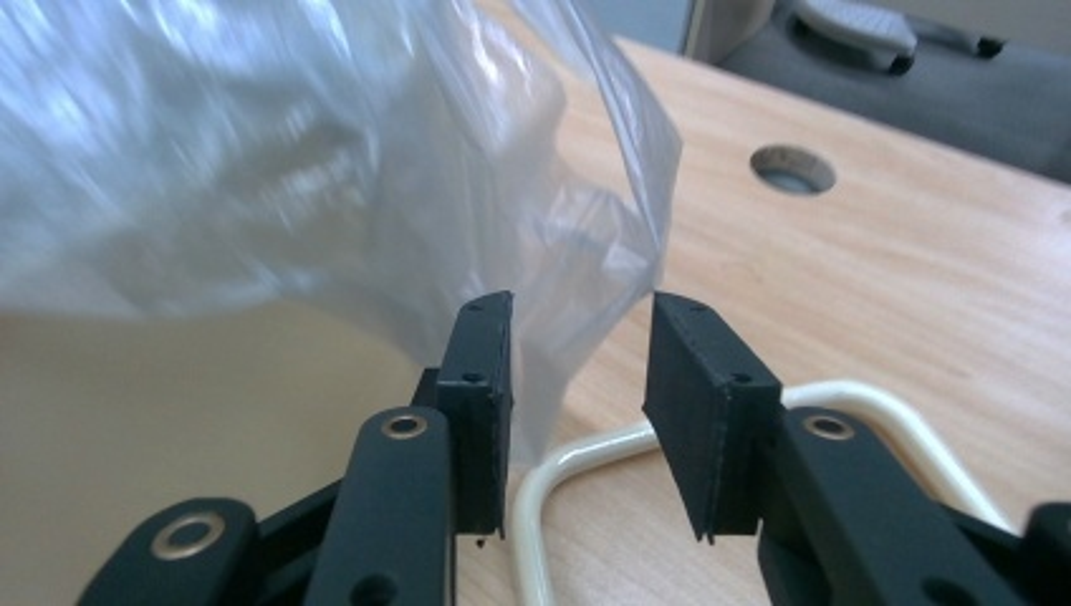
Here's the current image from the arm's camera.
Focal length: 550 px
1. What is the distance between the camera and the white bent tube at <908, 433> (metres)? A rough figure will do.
0.20 m
